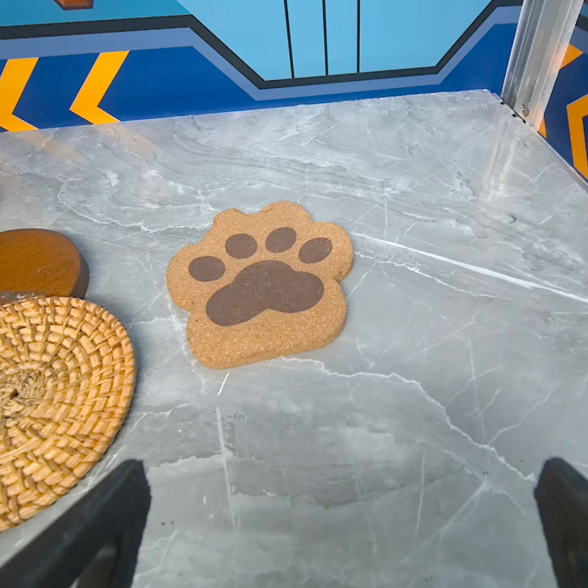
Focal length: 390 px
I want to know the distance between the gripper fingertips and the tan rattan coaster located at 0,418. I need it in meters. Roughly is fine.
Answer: 0.19
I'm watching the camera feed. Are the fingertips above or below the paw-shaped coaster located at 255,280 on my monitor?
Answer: below
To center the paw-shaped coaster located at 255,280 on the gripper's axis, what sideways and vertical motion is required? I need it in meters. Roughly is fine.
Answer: left 0.05, down 0.03
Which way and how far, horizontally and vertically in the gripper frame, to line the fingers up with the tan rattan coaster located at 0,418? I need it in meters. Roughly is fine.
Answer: left 0.16, down 0.06
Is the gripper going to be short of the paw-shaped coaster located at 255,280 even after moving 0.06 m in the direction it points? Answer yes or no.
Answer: yes
